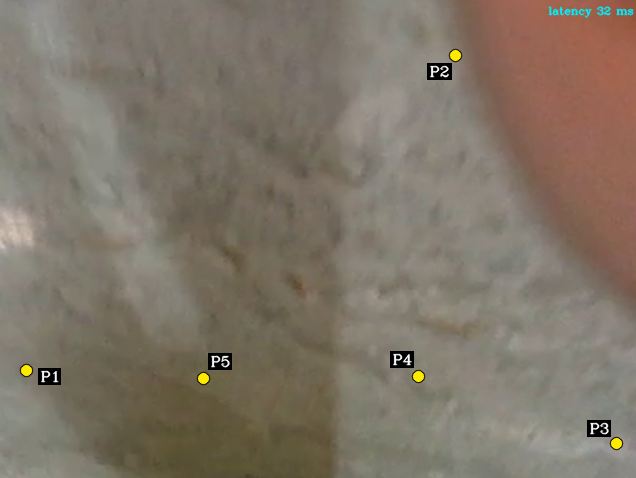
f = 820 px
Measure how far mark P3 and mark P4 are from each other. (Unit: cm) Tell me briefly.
approx 2.4 centimeters
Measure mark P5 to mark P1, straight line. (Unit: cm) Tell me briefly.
Approximately 1.8 centimeters.
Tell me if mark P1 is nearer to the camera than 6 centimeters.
no
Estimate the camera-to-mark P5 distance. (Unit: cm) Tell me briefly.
About 8.4 centimeters.
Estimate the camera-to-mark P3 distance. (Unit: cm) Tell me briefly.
9.0 centimeters or so.
